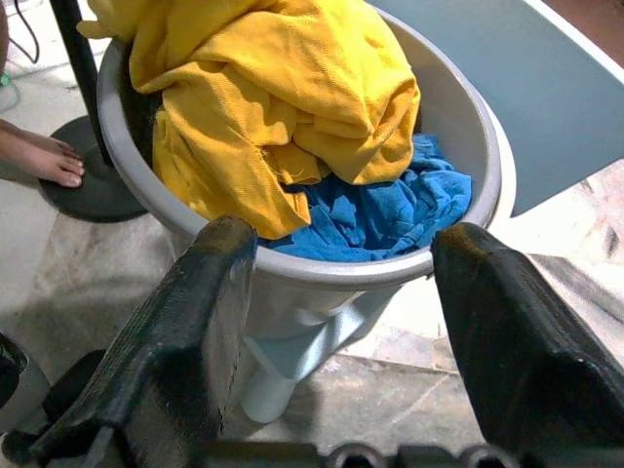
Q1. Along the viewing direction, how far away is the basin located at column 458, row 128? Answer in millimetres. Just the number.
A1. 377

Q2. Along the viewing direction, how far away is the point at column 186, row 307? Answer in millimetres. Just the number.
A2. 62

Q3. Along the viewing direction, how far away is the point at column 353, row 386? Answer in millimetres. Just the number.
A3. 804

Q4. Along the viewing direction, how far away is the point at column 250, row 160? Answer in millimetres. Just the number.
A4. 276

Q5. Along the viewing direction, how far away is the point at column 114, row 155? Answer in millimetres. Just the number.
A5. 245

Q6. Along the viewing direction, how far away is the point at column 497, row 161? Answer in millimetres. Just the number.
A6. 331

